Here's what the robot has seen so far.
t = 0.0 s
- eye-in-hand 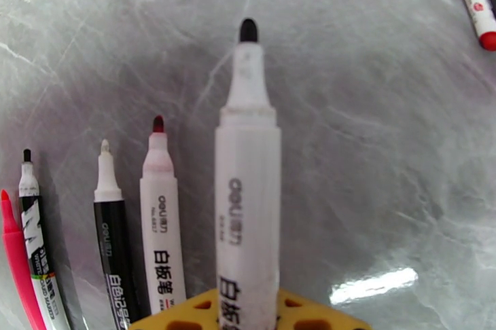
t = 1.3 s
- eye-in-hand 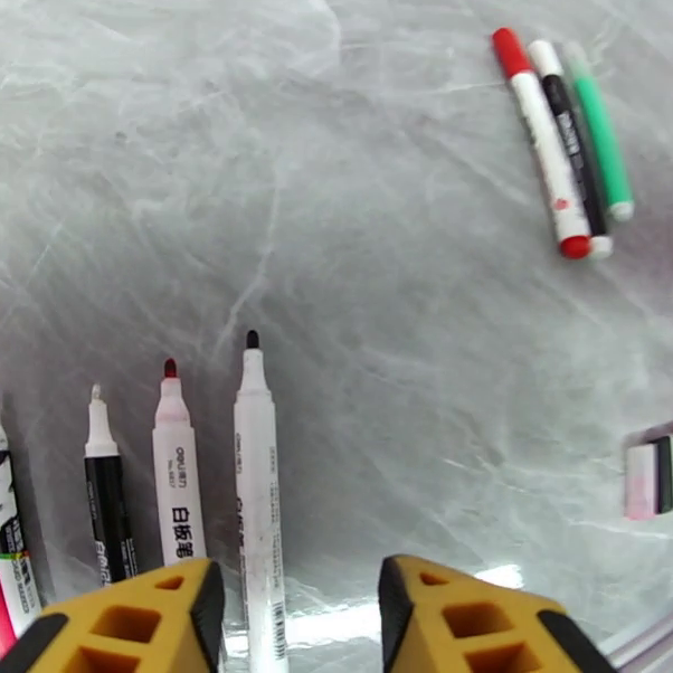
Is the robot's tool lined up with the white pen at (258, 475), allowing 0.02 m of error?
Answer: no
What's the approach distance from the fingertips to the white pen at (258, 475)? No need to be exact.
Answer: About 0.06 m.
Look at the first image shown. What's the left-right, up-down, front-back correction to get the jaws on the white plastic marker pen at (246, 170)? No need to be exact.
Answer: Shift 0.00 m left, 0.06 m up and 0.01 m back.
